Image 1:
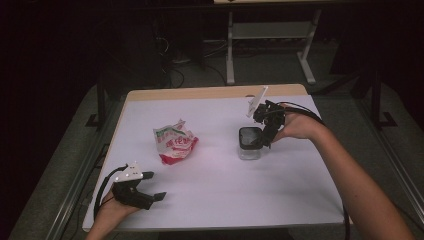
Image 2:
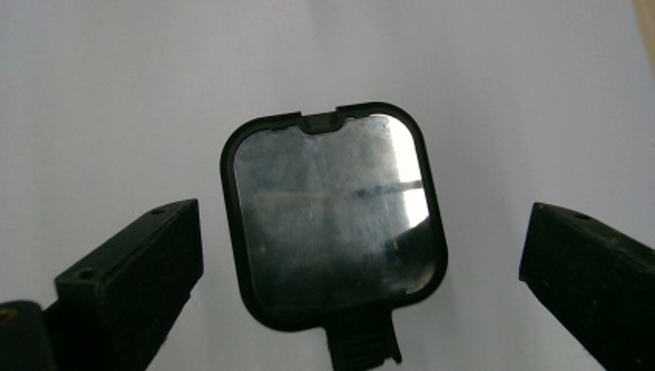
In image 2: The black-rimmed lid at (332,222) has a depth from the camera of 12.1 centimetres.
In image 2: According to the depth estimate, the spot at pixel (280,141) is 12.2 centimetres from the camera.
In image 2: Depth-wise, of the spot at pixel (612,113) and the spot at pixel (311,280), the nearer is the spot at pixel (311,280).
